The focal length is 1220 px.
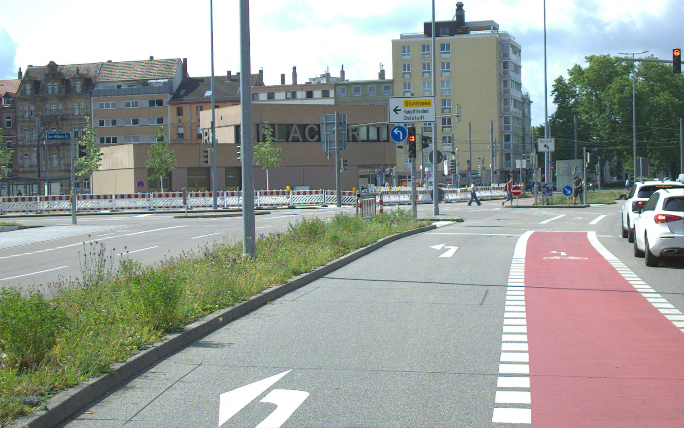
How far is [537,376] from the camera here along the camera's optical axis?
32.4 feet

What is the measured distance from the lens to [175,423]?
788 centimetres

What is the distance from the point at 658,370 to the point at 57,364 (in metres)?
4.91

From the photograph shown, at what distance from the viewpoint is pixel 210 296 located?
1345 cm

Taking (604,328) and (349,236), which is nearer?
(604,328)

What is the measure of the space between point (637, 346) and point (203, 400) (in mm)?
4943

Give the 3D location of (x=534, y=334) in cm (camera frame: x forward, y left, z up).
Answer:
(1269, -202, -128)

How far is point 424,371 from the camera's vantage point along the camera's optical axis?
33.1 ft

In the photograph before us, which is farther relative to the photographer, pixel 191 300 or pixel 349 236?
pixel 349 236

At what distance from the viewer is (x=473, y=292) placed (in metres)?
17.2

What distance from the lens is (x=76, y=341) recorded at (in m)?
9.83

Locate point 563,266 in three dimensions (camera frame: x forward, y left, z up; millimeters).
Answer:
(22460, -4116, -1035)

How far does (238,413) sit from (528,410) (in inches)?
79.0

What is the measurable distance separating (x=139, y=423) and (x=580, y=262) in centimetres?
1664

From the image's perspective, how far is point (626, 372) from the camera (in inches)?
398

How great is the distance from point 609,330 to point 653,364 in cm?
243

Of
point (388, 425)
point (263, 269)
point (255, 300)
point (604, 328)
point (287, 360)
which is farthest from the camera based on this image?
point (263, 269)

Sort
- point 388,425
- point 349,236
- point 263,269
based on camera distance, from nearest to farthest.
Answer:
point 388,425 → point 263,269 → point 349,236

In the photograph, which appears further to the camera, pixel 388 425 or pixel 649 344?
pixel 649 344

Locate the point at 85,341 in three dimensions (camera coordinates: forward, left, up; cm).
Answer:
(1009, 210, -108)

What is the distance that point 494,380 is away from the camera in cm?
961

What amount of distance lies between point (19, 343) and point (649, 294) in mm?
10455

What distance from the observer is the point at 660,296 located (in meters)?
16.9
